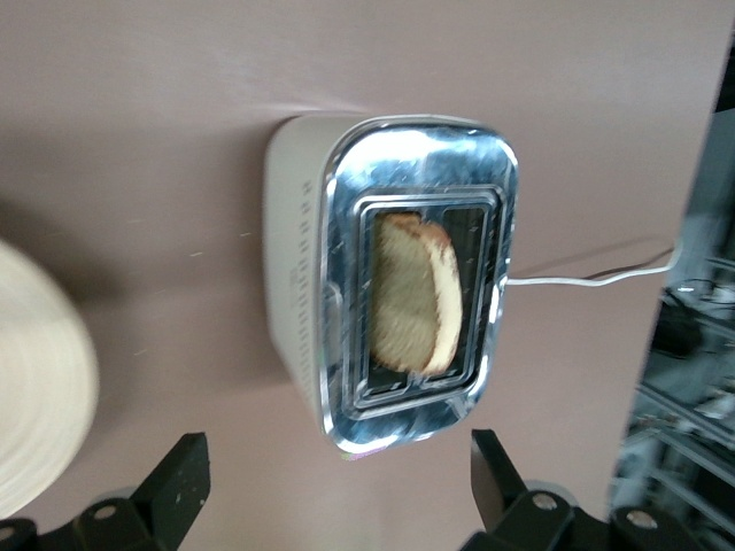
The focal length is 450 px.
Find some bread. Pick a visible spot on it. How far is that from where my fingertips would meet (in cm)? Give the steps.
Where the fingertips would meet: pixel (340, 439), depth ≈ 16.4 cm
Bread: pixel (417, 293), depth ≈ 27.8 cm
Forward = object depth - fingertip depth = 27.8 - 16.4 = 11.4 cm
Right of the fingertips ≈ 4.0 cm
Down from the fingertips ≈ -5.0 cm
Distance = sqrt(forward^2 + right^2 + down^2) = sqrt(11.4^2 + 4.0^2 + (-5.0)^2) = 13.1 cm
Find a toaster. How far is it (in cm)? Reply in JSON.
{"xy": [340, 171], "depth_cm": 26.1}
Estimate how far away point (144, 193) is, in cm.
38.2
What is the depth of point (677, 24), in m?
0.576
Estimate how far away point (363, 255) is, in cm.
28.3
